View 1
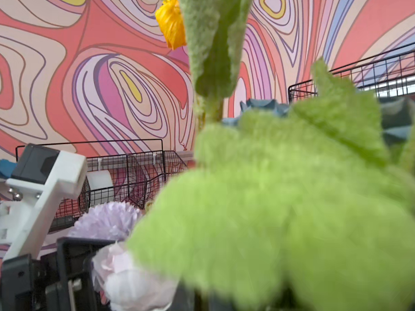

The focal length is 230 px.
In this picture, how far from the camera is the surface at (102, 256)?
From where the picture was taken, the surface at (102, 256) is about 13.0 centimeters away.
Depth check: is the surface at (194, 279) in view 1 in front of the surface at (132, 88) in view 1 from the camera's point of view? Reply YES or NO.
YES
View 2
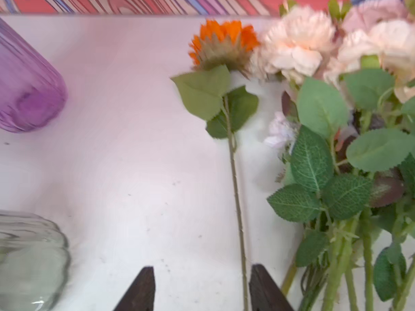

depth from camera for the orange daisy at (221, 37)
The depth at the orange daisy at (221, 37) is 27.9 centimeters.
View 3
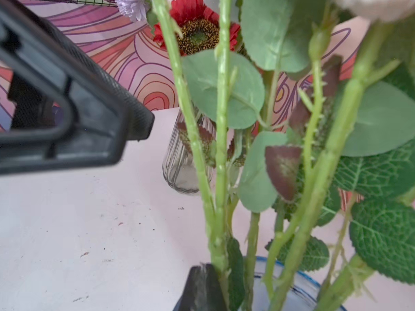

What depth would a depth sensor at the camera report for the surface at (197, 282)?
Looking through the camera, the surface at (197, 282) is about 8.3 centimeters away.
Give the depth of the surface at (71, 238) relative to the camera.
Measured from the camera, the surface at (71, 238) is 34.2 centimeters away.
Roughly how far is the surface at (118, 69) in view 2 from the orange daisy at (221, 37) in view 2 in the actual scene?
From the surface at (118, 69) in view 2 to the orange daisy at (221, 37) in view 2 it is 18.3 centimeters.
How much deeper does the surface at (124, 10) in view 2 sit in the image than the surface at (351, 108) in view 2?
The surface at (124, 10) in view 2 is more remote from the camera than the surface at (351, 108) in view 2 by 25.5 centimeters.
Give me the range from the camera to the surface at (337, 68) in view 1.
The image puts the surface at (337, 68) in view 1 at a depth of 50.0 centimeters.
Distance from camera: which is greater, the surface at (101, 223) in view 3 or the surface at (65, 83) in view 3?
Seen from the camera, of the surface at (101, 223) in view 3 and the surface at (65, 83) in view 3 the further one is the surface at (101, 223) in view 3.
